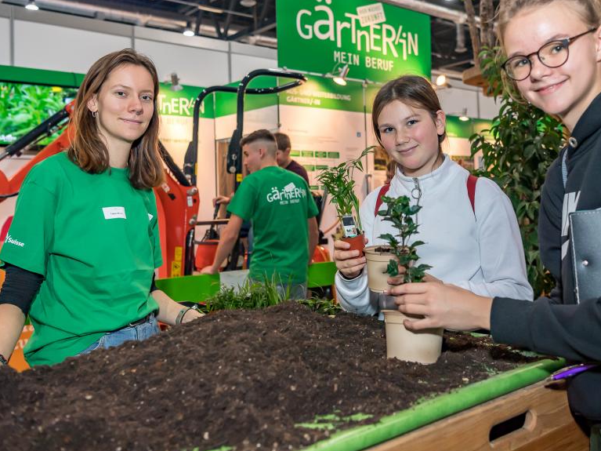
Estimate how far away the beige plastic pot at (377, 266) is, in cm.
143.2
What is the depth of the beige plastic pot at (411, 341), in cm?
132.8
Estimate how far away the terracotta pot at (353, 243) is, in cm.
156.3
